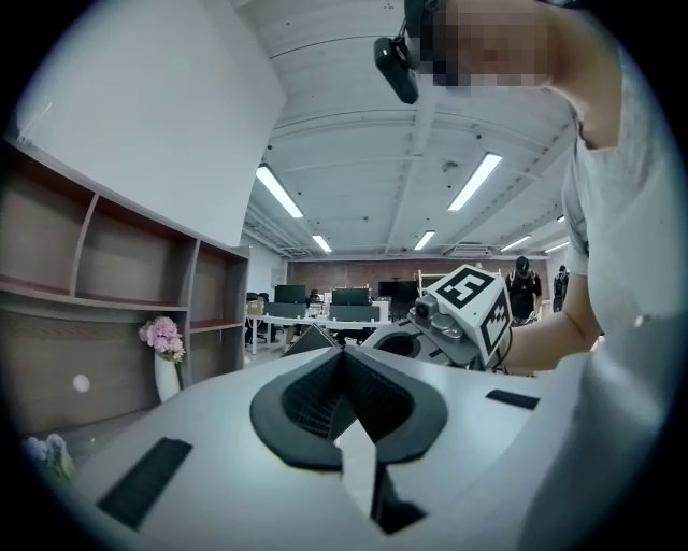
distance from camera to the spot at pixel (434, 192)? Answer in feet. Round it.
Answer:
8 feet
Tell me the distance between the spot at pixel (490, 251) and the spot at pixel (435, 224). Answer in feet. Round it.
Answer:
9 feet
Checking: how far is the spot at pixel (454, 229) from the spot at pixel (231, 231)? Answer in feet. Round it.
Answer:
16 feet
Which has the larger depth value, the spot at pixel (435, 224) or the spot at pixel (231, 231)?
Answer:
the spot at pixel (435, 224)
Is the spot at pixel (326, 321) at a shallower depth than the spot at pixel (454, 229)? Yes or no?
Answer:
yes
Can you tell me which is farther away, the spot at pixel (475, 182) or the spot at pixel (490, 251)?
Answer:
the spot at pixel (490, 251)
